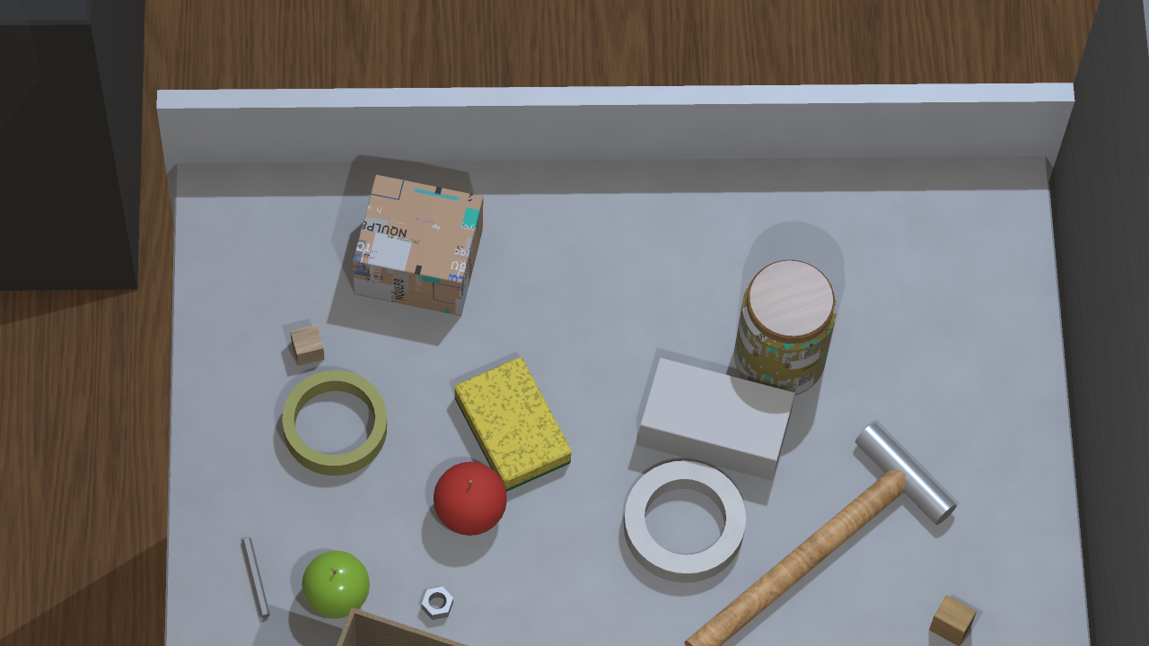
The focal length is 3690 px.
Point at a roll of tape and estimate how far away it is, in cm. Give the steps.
Pixel: (328, 385)
Edges: (334, 371), (334, 475)
Span in pixels = 475 - 371 = 104 px
Real span: about 10.2 cm
Depth = focal length * real span / span in pixels = 3690 * 10.2 / 104 = 361.9 cm
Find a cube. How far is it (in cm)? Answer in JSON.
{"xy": [307, 344], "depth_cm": 348.6}
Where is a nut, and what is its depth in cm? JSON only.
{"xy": [437, 594], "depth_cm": 340.3}
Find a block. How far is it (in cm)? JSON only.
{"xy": [952, 620], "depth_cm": 337.5}
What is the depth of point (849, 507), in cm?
343.6
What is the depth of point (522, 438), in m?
3.450
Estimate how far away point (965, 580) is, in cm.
343.4
